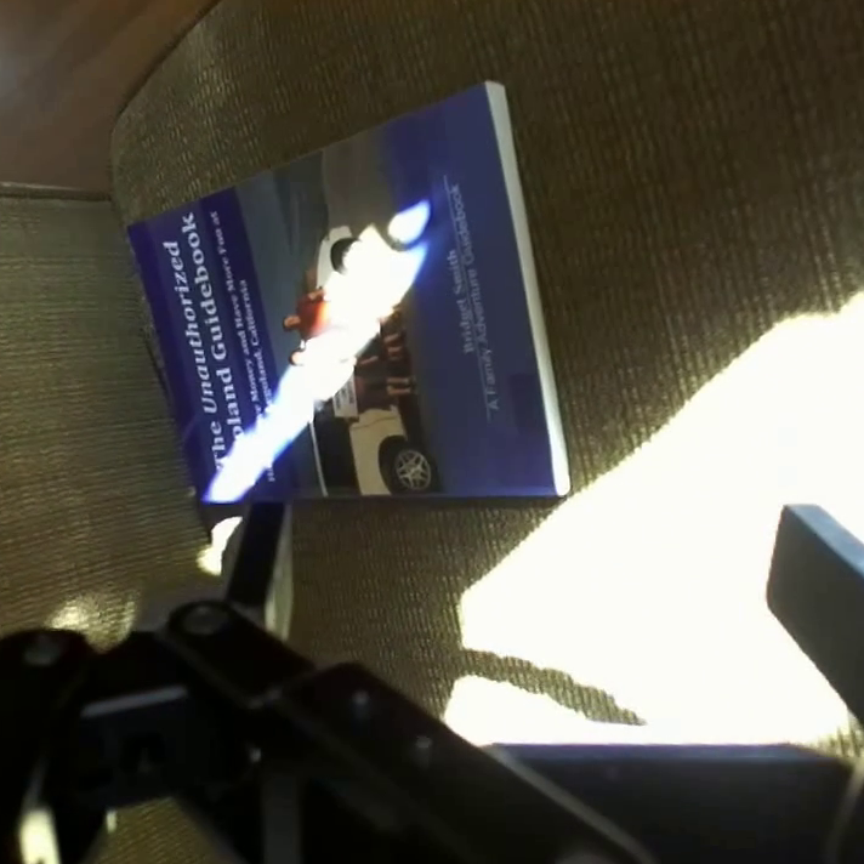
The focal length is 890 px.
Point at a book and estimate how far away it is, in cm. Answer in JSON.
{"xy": [336, 277], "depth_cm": 39.1}
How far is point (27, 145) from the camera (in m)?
1.24
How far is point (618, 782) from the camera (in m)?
0.09
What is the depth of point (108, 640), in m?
0.48
